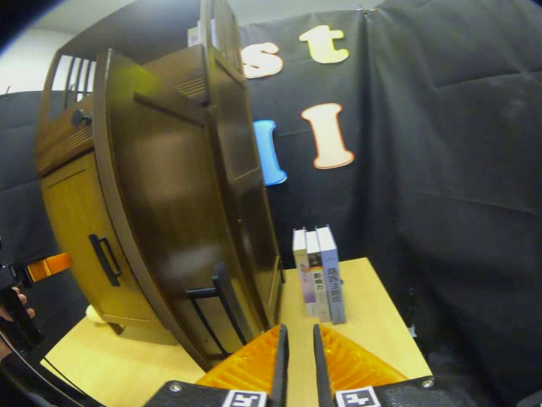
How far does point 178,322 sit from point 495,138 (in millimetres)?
733

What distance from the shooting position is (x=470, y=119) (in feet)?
1.480

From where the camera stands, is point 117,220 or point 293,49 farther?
point 293,49

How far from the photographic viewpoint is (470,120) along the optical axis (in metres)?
0.451

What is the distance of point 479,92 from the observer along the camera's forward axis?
0.393 metres

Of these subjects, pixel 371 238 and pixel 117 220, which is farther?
pixel 371 238

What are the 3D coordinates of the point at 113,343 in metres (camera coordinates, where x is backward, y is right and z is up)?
(-0.504, -0.511, -0.469)

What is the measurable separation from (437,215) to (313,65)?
81.2 centimetres

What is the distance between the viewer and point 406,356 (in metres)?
0.342

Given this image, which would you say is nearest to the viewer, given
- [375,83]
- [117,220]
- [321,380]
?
[321,380]

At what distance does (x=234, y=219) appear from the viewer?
0.378 meters

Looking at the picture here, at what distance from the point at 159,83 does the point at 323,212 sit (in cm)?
89.9

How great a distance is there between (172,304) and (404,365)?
469 millimetres

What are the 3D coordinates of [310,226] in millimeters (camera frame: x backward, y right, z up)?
(-1016, 167, -109)

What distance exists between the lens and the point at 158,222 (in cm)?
15.2

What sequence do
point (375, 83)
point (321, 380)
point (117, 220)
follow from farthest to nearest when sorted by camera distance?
point (375, 83), point (117, 220), point (321, 380)

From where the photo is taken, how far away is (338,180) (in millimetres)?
952

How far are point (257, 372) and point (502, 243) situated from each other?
2.244 feet

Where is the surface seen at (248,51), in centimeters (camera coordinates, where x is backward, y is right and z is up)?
(-85.3, -12.1, 75.3)

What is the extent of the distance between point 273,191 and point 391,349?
78.6cm

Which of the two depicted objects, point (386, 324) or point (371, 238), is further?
point (371, 238)

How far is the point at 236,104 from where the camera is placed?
50.3 centimetres

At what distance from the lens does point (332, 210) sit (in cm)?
98.4
